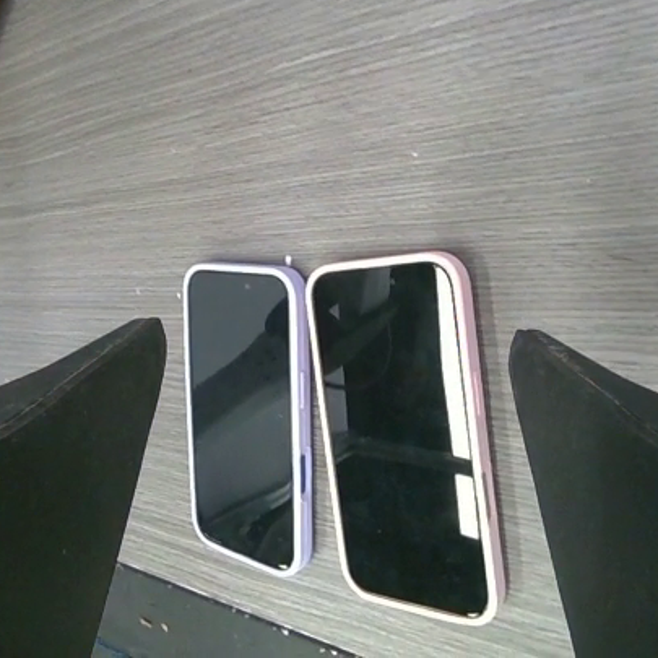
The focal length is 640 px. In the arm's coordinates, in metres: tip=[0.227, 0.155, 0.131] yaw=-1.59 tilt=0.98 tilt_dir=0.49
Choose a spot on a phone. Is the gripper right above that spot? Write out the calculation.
Phone: pixel (247, 345)
Spot straight below the gripper: (514, 299)
Offset right in the picture ≈ -0.127 m
Offset up in the picture ≈ -0.030 m
Picture right, in the arm's axes = (cos(yaw), sin(yaw)) = (cos(-1.59), sin(-1.59)) = (-0.019, -1.000)
Picture up, in the arm's axes = (-sin(yaw), cos(yaw)) = (1.000, -0.019)
Move = offset right · picture right + offset up · picture up = -0.127 · (-0.019, -1.000) + (-0.030) · (1.000, -0.019) = (-0.028, 0.128) m
Goal = tip + move = (0.227, 0.155) + (-0.028, 0.128) = (0.199, 0.283) m
Distance to move = √((-0.028)² + 0.128²) = 0.131 m
Lined up (within 0.02 m)? 0.131 ≥ 0.02, so no
